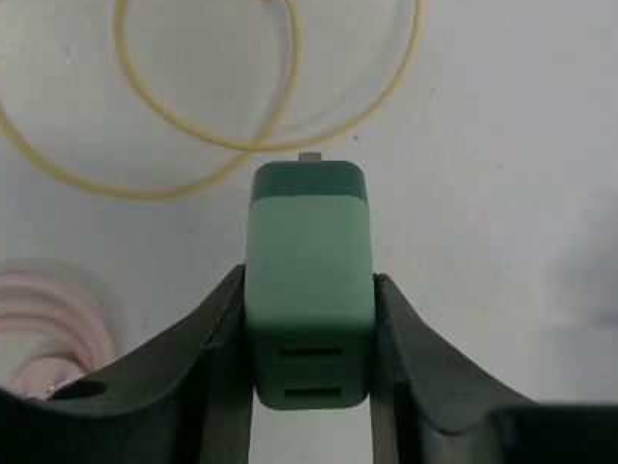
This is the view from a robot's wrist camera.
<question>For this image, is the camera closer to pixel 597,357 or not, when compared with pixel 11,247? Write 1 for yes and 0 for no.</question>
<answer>0</answer>
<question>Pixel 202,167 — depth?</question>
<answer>~31.0 cm</answer>
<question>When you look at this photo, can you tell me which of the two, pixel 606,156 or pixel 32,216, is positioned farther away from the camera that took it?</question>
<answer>Pixel 606,156</answer>
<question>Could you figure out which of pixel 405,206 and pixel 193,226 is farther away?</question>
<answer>Pixel 405,206</answer>
